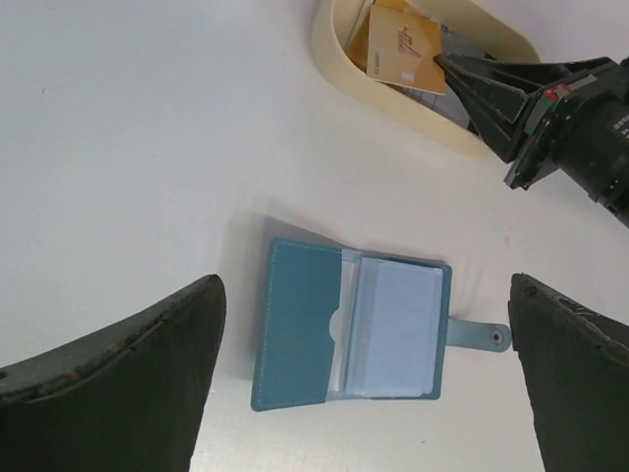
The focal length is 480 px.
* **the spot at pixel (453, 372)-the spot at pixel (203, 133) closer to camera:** The spot at pixel (203, 133).
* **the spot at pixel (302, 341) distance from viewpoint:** 0.309m.
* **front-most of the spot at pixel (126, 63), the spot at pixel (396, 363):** The spot at pixel (126, 63).
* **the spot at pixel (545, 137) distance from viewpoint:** 0.277m.
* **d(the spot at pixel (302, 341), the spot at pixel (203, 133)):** 0.145m.
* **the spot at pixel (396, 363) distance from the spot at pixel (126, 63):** 0.266m.
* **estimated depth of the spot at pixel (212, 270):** 0.312m.
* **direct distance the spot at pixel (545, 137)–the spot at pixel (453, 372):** 0.199m.
